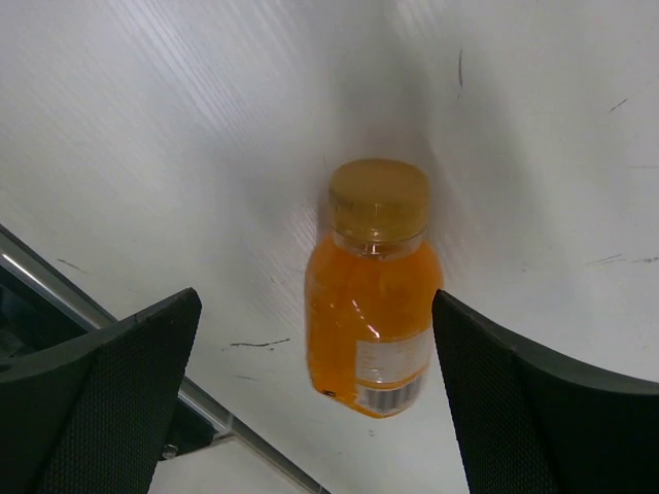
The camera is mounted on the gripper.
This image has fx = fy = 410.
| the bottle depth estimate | 6 inches |
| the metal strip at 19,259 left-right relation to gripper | Left |
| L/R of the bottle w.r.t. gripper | Right |
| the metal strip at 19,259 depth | 9 inches |
